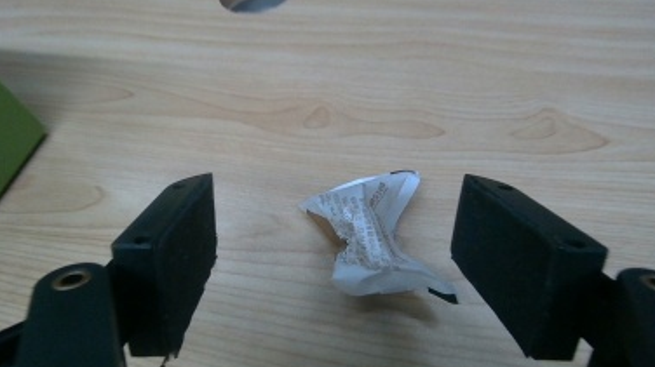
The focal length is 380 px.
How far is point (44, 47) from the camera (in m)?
0.24
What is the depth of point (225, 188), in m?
0.17
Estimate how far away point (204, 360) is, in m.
0.13
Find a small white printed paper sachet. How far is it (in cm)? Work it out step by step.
Position in the image: (361, 206)
Edges: (356, 179), (391, 292)
Size in pixels = sqrt((391 - 356)**2 + (292 - 179)**2) = 118 px
True size ~ 4.1 cm
Depth = focal length * true size / size in pixels = 380 * 4.1 / 118 = 13.2 cm
